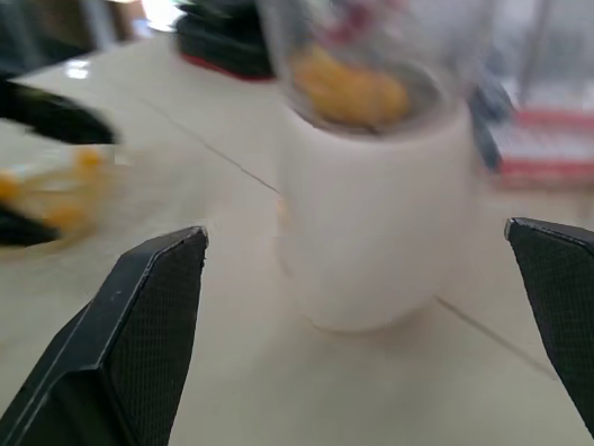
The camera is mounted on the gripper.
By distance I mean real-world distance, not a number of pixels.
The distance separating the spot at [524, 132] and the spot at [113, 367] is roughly 43.5 centimeters.
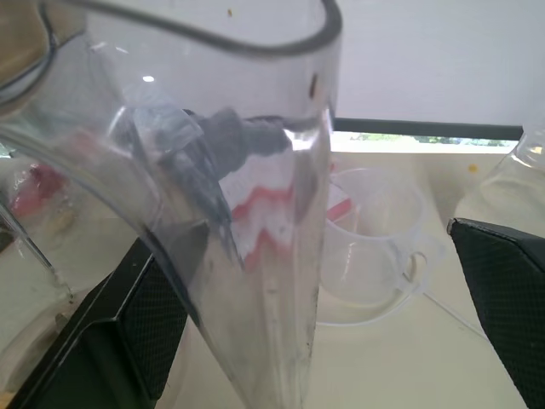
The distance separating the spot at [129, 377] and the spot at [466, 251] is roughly 8.7 centimeters.
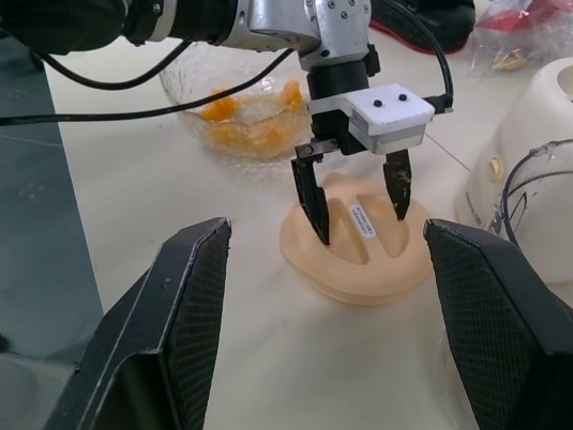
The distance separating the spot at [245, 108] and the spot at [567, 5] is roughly 45.4 centimeters.
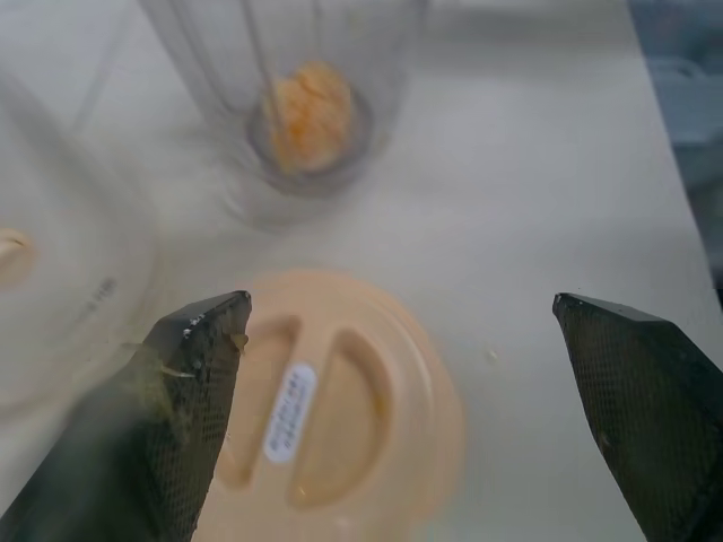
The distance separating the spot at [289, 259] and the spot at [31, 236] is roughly 11.6 centimeters.
